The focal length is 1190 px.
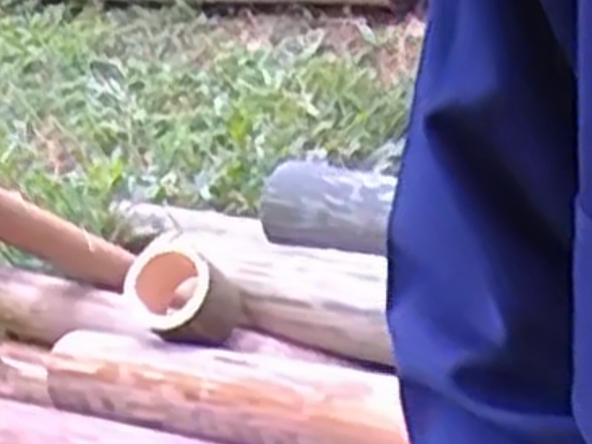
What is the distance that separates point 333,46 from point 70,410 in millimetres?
815

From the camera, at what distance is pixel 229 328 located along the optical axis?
929 millimetres

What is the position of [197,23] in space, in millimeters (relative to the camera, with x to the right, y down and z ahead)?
(-140, -281, 1686)

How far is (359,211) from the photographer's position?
0.929m

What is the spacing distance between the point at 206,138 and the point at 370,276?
0.520m

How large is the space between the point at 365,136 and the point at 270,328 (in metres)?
0.473

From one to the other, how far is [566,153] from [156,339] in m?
0.635

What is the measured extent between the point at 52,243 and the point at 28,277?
6.3 centimetres

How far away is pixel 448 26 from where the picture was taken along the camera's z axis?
1.052ft

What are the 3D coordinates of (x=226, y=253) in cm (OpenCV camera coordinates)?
(-5.6, 2.6, 96.5)

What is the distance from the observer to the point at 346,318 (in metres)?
0.887

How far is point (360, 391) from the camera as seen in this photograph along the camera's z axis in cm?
80.7

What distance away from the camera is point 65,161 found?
1.431 meters

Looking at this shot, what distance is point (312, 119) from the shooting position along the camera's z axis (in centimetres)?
139.4

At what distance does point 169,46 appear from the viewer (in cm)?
165.6

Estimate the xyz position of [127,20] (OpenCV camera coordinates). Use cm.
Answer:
(-24.7, -29.7, 173.9)

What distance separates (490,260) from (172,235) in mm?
717

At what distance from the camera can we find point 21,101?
155.3 cm
